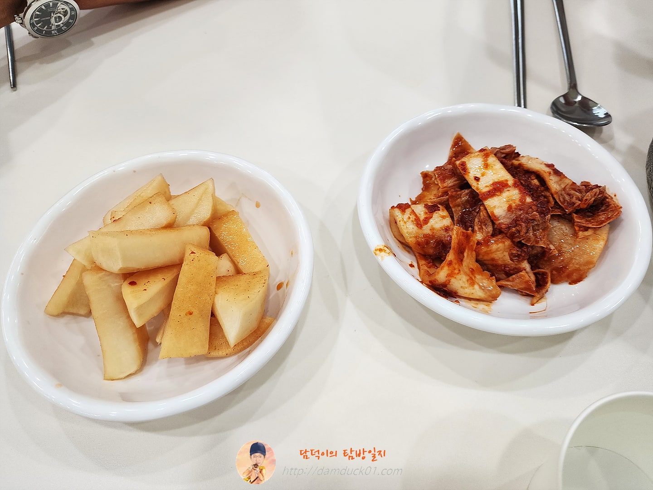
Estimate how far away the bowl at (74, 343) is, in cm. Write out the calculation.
Opposite edges: (3, 287), (309, 285)
Physical span ≈ 17.1 cm
Span in pixels = √((309 − 3)² + (287 − 285)²) = 306 px
Focal length ≈ 430 px
Distance from the camera = focal length × physical span ÷ span in pixels = 430 × 17.1 ÷ 306 = 24.0 cm
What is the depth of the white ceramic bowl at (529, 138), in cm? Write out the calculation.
Opposite edges: (358, 215), (649, 217)
Physical span ≈ 17.3 cm
Span in pixels = √((649 − 358)² + (217 − 215)²) = 291 px
Distance from the camera = focal length × physical span ÷ span in pixels = 430 × 17.3 ÷ 291 = 25.6 cm
